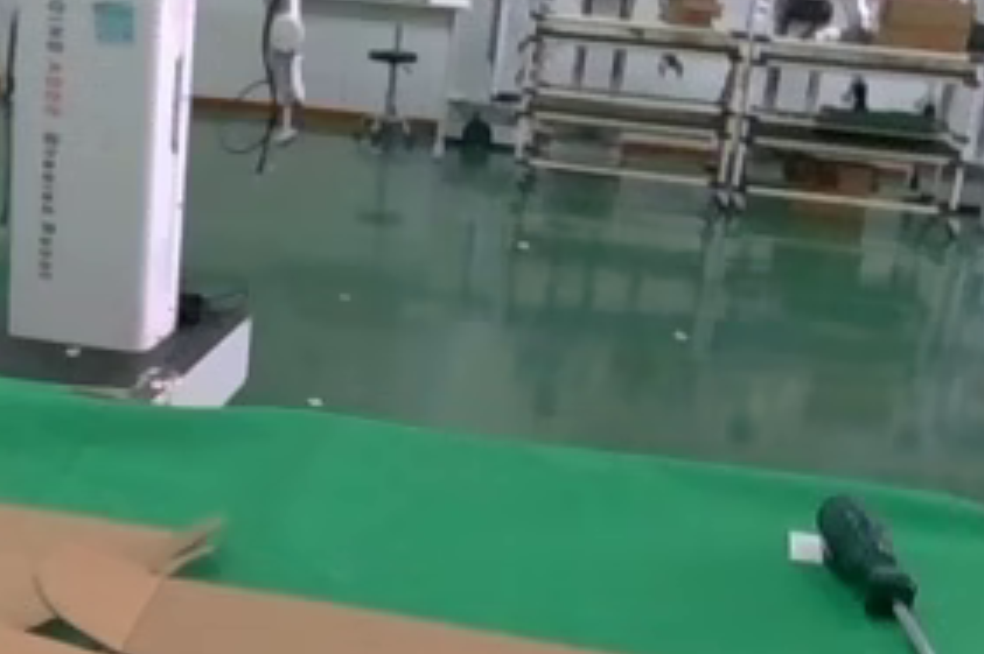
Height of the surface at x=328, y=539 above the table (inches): 0.0
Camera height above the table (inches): 11.0
